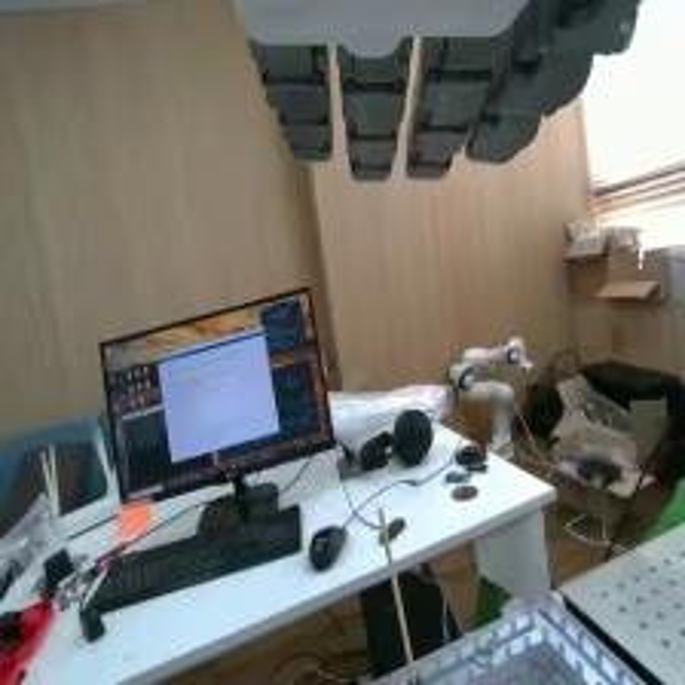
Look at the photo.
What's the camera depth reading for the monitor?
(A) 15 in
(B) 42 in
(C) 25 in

B

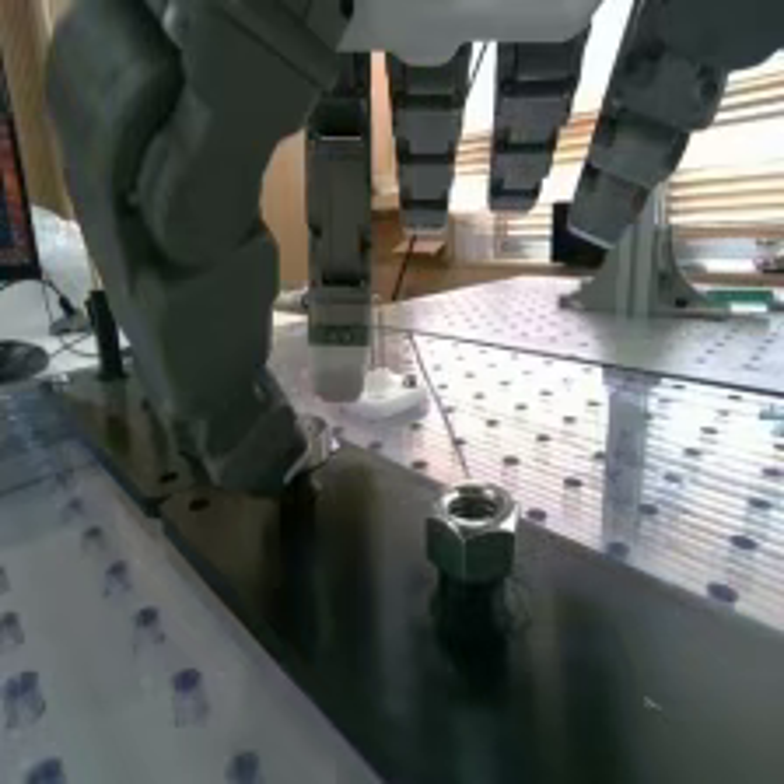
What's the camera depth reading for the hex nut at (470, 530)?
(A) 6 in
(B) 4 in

B

